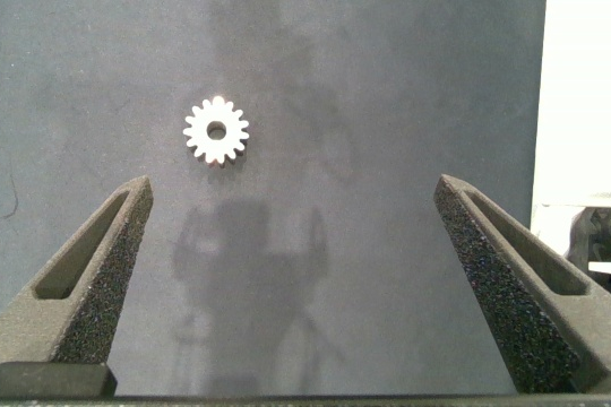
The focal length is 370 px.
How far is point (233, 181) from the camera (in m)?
0.32
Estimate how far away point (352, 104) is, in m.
0.32
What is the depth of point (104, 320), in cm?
8.8
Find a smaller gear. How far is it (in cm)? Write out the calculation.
Location: (215, 133)
Opposite edges: (192, 108), (235, 151)
Span in pixels = sqrt((235 - 192)**2 + (151 - 108)**2) = 61 px
Actual span ~ 4.8 cm
Distance = focal length * actual span / span in pixels = 370 * 4.8 / 61 = 29.1 cm
